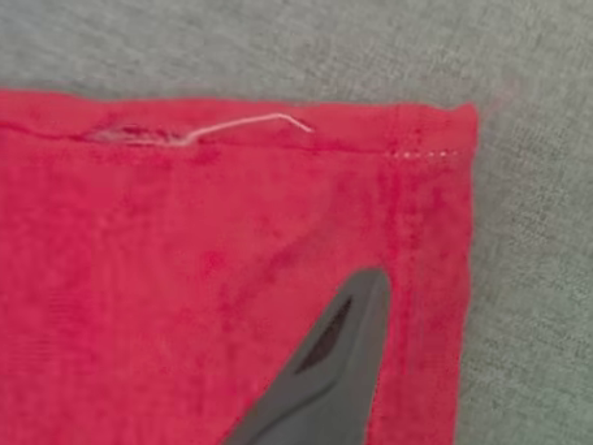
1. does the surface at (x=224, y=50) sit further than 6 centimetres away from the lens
yes
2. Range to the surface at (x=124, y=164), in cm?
approx. 15.3 centimetres
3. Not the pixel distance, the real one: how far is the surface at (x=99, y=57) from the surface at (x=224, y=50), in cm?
approx. 2.6 centimetres
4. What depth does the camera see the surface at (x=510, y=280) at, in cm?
approx. 14.4 centimetres
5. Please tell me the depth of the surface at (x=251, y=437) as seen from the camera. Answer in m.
approx. 0.078 metres
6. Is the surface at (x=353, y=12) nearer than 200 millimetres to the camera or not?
yes
